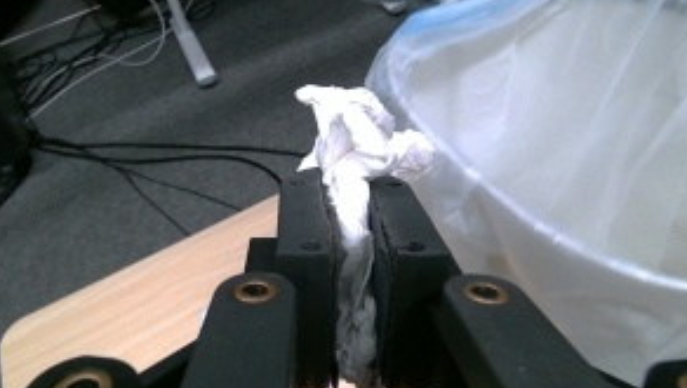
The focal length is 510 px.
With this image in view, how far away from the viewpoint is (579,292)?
0.615 ft

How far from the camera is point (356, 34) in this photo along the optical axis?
177.8 centimetres

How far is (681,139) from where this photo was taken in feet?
0.995

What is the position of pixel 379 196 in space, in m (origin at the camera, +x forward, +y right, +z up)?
(0.098, 0.007, 0.000)

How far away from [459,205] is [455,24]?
0.118 metres

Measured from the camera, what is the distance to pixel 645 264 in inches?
14.29

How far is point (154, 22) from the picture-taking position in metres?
1.938

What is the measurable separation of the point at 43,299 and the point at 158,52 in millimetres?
1016

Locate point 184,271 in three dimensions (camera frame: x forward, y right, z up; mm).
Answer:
(479, -153, -75)

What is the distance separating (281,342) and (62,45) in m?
2.262

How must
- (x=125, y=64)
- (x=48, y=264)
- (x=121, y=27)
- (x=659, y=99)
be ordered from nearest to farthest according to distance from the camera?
(x=659, y=99)
(x=48, y=264)
(x=125, y=64)
(x=121, y=27)

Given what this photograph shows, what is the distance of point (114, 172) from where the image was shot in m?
1.440

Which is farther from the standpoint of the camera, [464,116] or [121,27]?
[121,27]

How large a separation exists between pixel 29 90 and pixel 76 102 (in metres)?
0.242

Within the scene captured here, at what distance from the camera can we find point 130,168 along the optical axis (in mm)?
1447

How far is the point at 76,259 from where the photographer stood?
1.249 metres

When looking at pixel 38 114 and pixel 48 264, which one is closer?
pixel 48 264

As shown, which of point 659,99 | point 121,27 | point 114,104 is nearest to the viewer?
point 659,99

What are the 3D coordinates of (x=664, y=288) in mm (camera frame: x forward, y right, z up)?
(170, 101, -30)

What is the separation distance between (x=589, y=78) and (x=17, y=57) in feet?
7.056

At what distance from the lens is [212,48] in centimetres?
181.0

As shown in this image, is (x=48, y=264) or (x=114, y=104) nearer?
(x=48, y=264)

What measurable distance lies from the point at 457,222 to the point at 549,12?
0.569ft
